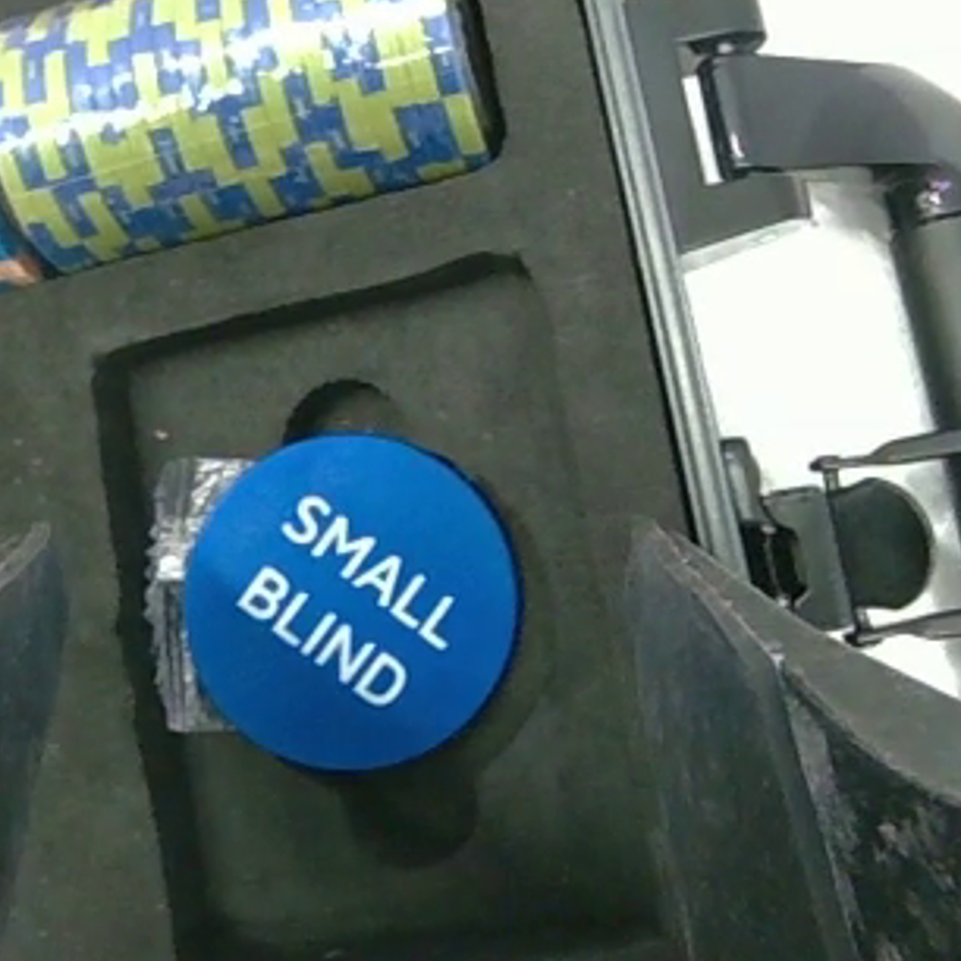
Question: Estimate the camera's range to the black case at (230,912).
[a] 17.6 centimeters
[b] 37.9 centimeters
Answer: [a]

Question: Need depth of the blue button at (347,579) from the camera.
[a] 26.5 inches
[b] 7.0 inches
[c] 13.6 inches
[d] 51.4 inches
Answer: [b]

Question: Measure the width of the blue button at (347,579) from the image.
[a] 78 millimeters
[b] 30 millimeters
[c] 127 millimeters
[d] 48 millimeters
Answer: [d]

